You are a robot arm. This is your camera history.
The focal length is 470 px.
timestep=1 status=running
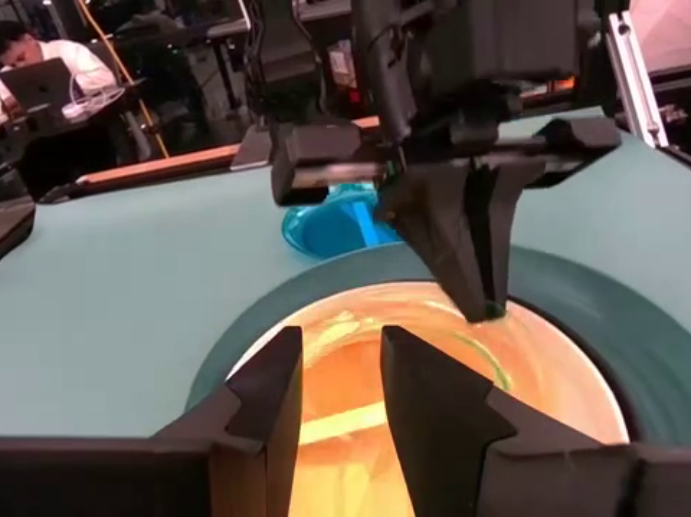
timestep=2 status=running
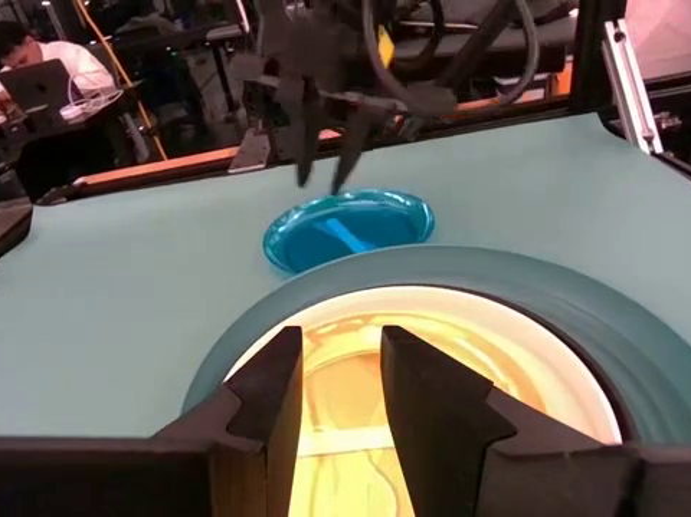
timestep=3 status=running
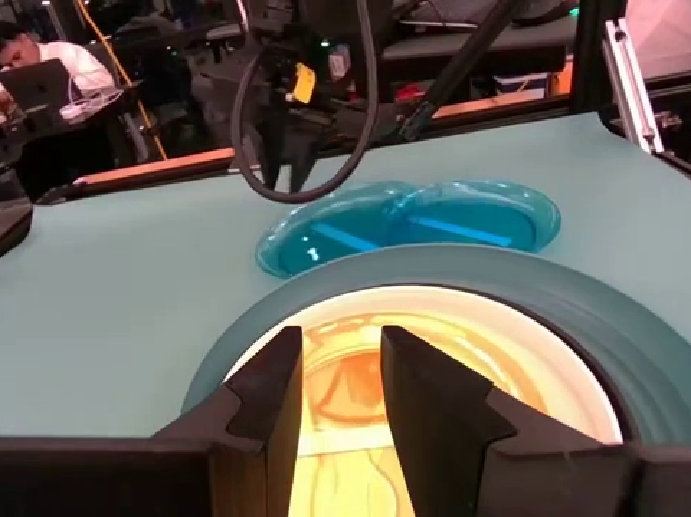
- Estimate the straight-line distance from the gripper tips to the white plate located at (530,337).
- Around 175 mm to the white plate located at (530,337).
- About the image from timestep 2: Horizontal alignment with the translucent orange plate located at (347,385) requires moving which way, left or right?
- right
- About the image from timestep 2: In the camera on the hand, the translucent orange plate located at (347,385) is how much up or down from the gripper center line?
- 91 mm down relative to the gripper axis.
